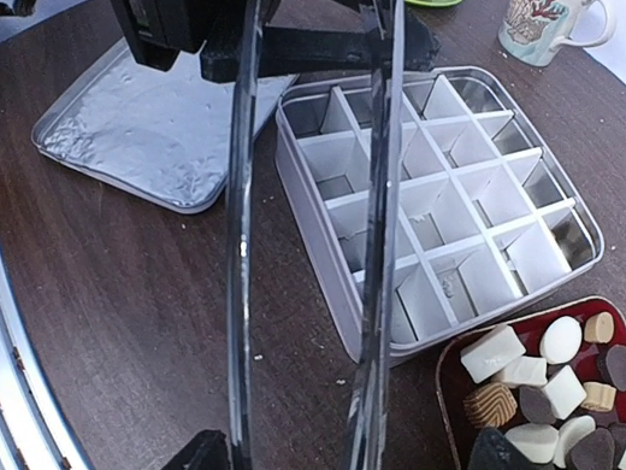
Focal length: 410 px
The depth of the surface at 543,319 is 0.241 metres.
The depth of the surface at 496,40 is 0.420 metres.
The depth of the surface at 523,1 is 0.354 metres.
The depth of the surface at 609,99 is 0.402 metres.
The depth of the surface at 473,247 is 0.226 metres.
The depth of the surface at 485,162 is 0.253 metres.
